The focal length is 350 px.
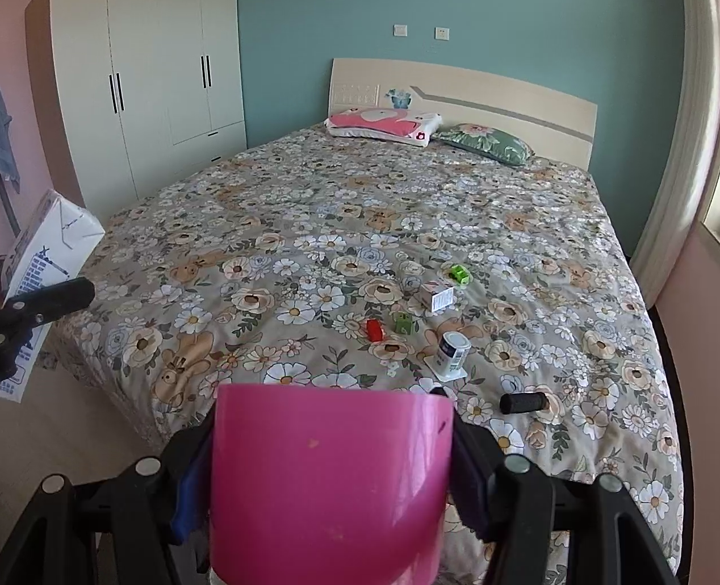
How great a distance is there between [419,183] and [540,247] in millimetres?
561

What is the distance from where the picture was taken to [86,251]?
14.2 cm

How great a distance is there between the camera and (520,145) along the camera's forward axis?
1.681m

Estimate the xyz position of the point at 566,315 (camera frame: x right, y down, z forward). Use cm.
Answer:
(48.3, 4.6, 70.8)

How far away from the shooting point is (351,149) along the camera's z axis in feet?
5.656

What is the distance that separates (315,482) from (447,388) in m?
0.511

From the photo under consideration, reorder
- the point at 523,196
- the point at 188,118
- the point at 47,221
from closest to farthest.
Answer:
the point at 47,221
the point at 523,196
the point at 188,118

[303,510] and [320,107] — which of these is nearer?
[303,510]

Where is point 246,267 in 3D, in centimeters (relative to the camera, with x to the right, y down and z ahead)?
(-26.6, -6.2, 79.3)

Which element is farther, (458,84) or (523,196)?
(458,84)

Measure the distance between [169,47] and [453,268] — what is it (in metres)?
2.417

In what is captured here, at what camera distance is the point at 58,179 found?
1631 millimetres

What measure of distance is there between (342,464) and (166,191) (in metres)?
1.457

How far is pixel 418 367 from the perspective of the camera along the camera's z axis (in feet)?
1.876

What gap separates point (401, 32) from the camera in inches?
72.11

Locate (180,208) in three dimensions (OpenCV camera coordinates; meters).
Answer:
(-0.626, -0.305, 1.089)

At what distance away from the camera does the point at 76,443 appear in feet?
3.120

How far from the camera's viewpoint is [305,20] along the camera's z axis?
1.999 m

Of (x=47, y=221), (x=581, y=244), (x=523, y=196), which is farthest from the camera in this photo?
(x=523, y=196)

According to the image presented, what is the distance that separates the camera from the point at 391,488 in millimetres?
69

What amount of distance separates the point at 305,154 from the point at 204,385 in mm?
1394

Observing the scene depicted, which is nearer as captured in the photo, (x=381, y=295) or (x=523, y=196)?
(x=381, y=295)

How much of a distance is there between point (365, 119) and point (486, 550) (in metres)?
2.045
